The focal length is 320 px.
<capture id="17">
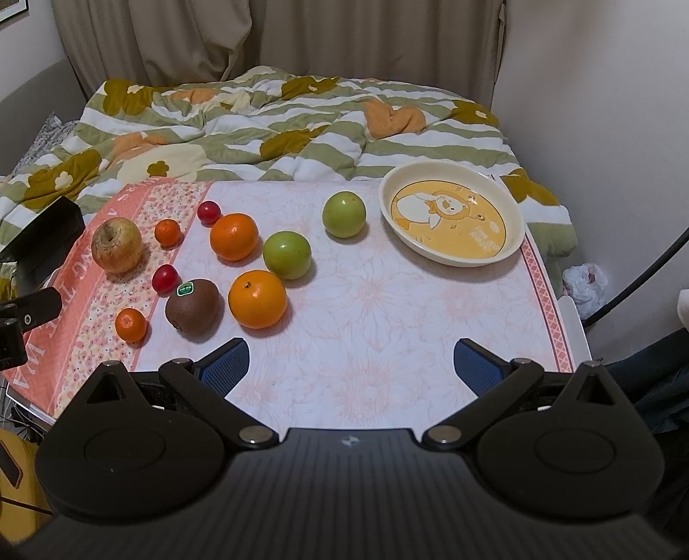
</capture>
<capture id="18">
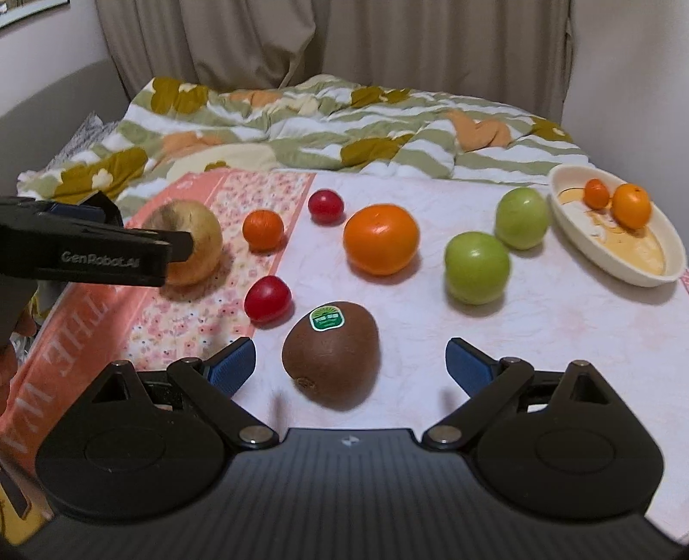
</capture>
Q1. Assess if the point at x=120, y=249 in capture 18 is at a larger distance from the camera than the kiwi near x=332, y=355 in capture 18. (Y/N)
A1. N

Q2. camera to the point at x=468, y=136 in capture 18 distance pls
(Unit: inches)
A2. Relative to the camera, the point at x=468, y=136 in capture 18 sits at a depth of 31.2 inches.

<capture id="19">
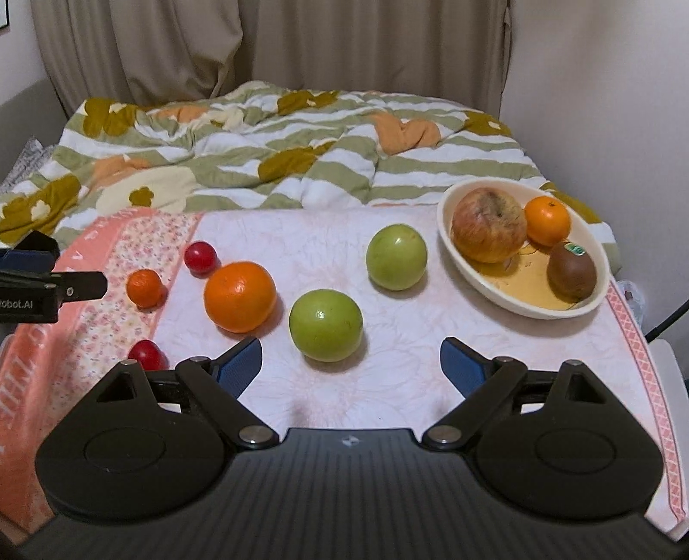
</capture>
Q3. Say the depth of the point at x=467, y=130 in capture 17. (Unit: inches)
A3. The distance from the camera to the point at x=467, y=130 in capture 17 is 37.4 inches.

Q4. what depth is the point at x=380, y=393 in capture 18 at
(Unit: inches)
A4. The image puts the point at x=380, y=393 in capture 18 at a depth of 7.3 inches.

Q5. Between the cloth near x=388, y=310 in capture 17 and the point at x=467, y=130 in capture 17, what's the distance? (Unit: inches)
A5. The distance from the cloth near x=388, y=310 in capture 17 to the point at x=467, y=130 in capture 17 is 34.1 inches.

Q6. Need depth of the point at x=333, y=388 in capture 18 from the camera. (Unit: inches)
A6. Seen from the camera, the point at x=333, y=388 in capture 18 lies at a depth of 6.5 inches.

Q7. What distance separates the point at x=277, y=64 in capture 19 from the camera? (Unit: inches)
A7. The point at x=277, y=64 in capture 19 is at a depth of 45.5 inches.

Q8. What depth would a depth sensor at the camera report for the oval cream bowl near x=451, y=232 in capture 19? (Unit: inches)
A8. The distance between the camera and the oval cream bowl near x=451, y=232 in capture 19 comes out to 11.7 inches.

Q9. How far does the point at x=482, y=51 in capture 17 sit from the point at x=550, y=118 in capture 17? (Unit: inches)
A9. distance from the point at x=550, y=118 in capture 17 to the point at x=482, y=51 in capture 17 is roughly 21.9 inches

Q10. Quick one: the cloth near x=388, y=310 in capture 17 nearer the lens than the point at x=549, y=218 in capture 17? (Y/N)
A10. Y

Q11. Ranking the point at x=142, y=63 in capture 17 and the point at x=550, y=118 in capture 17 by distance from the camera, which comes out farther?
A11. As for the point at x=142, y=63 in capture 17 and the point at x=550, y=118 in capture 17, the farther away is the point at x=142, y=63 in capture 17.

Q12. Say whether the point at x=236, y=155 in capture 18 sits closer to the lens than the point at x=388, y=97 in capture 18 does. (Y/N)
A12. Y

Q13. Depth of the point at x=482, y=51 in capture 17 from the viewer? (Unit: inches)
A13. The point at x=482, y=51 in capture 17 lies at roughly 44.6 inches from the camera.

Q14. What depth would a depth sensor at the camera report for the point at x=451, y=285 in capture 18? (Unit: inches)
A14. The depth of the point at x=451, y=285 in capture 18 is 8.4 inches.

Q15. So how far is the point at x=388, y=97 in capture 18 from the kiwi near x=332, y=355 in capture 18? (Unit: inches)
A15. The distance of the point at x=388, y=97 in capture 18 from the kiwi near x=332, y=355 in capture 18 is about 46.3 inches.

